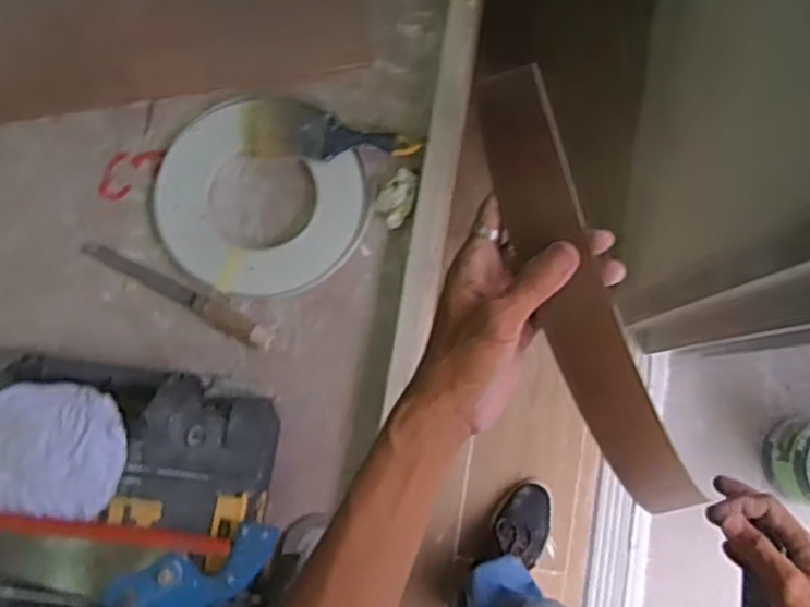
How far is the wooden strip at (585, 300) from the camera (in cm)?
44.6
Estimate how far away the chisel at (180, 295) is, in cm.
99.7
